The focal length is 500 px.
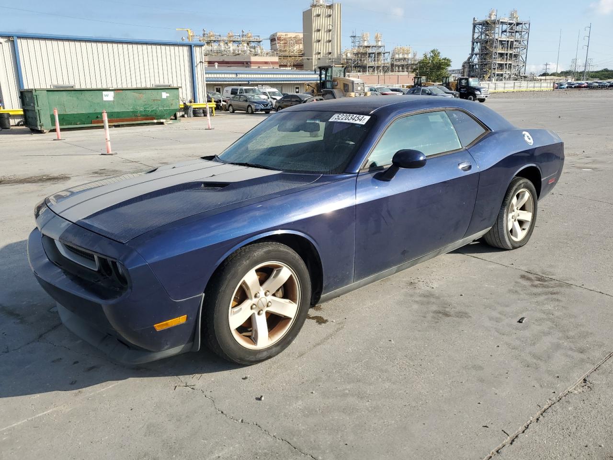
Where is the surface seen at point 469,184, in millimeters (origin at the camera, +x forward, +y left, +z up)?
(3971, -1299, 365)

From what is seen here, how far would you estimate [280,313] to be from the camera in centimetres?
296

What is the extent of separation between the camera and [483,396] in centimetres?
263

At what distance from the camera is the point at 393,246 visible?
11.5 feet

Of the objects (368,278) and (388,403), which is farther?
(368,278)

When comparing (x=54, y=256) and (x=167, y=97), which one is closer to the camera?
(x=54, y=256)

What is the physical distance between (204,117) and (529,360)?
28.2m

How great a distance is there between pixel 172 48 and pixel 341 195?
92.7 feet

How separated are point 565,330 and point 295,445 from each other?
209cm

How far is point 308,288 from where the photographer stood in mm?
3055

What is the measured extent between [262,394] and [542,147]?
148 inches

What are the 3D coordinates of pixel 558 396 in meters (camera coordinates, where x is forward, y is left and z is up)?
(2.62, -1.33, -0.87)

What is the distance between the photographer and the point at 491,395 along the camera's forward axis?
104 inches

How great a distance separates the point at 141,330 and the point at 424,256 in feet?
7.27

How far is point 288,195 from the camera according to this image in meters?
2.98

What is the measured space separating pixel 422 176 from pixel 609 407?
5.98ft

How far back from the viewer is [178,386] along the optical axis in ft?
9.07

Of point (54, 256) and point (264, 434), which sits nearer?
point (264, 434)

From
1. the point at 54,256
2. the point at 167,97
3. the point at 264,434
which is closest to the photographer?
the point at 264,434

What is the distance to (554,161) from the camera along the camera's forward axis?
16.8 ft

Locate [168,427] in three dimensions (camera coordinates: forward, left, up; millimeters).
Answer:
(2430, 673, -966)

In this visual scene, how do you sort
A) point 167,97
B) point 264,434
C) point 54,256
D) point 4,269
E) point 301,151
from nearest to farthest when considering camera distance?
point 264,434, point 54,256, point 301,151, point 4,269, point 167,97

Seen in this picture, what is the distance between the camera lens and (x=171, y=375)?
2.88 m
